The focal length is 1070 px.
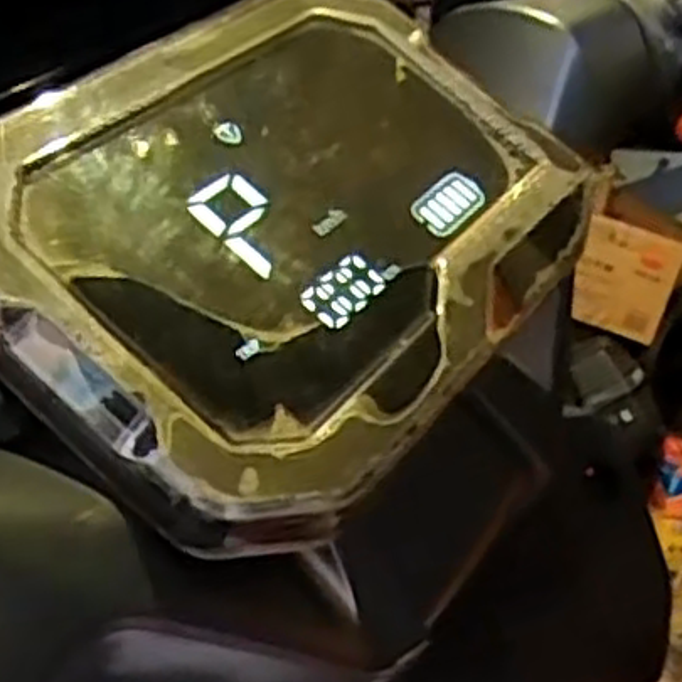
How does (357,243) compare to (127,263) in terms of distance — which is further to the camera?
(357,243)

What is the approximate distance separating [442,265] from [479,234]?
1.8cm

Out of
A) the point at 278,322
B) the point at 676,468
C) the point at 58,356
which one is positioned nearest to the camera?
the point at 58,356

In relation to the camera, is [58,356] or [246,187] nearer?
[58,356]

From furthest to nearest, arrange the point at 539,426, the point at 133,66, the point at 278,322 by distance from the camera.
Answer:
the point at 539,426
the point at 133,66
the point at 278,322

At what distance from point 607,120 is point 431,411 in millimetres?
169

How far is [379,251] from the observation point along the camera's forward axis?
10.23 inches

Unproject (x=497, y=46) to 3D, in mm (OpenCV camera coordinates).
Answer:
(54, -101, 368)

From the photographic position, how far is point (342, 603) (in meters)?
0.241

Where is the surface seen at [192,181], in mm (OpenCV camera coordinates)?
(-35, -37, 246)

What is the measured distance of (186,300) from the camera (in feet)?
0.731

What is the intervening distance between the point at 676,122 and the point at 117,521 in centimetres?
26.9

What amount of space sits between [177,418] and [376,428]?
0.042m

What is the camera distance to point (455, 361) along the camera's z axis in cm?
24.3

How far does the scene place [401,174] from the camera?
27.9 centimetres

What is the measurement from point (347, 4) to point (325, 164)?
0.215ft

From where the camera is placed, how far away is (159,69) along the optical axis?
0.847 ft

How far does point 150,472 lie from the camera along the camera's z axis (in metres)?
0.197

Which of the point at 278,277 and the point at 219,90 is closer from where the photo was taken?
the point at 278,277

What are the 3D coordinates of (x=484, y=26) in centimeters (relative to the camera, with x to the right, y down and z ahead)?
(4.8, -10.6, 36.1)

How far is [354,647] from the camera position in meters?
0.243

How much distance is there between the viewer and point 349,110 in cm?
28.1
